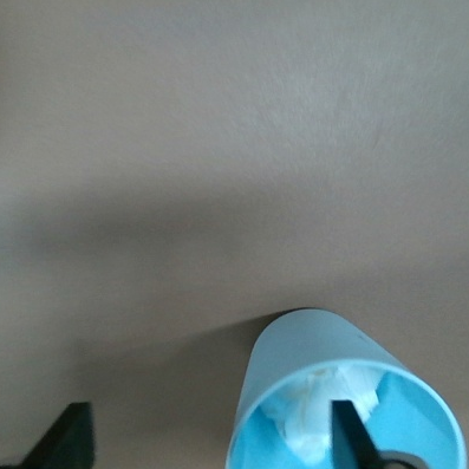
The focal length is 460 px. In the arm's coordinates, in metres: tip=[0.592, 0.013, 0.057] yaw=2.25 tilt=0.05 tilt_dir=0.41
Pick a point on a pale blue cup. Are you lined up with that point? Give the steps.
Pale blue cup: pixel (317, 351)
Going straight down, the gripper lands at: (220, 347)
Offset right in the picture ~ 0.037 m
Offset up in the picture ~ 0.022 m
Picture right, in the arm's axes = (cos(yaw), sin(yaw)) = (cos(2.25), sin(2.25)) = (-0.628, 0.778)
Picture up, in the arm's axes = (-sin(yaw), cos(yaw)) = (-0.778, -0.628)
Move = offset right * picture right + offset up * picture up = 0.037 * (-0.628, 0.778) + 0.022 * (-0.778, -0.628) = (-0.040, 0.015) m
Target = tip + move = (0.592, 0.013) + (-0.040, 0.015) = (0.552, 0.028) m
Length of the move = sqrt((-0.040)**2 + 0.015**2) = 0.043 m
Lined up (within 0.02 m)? 0.043 >= 0.02, so no
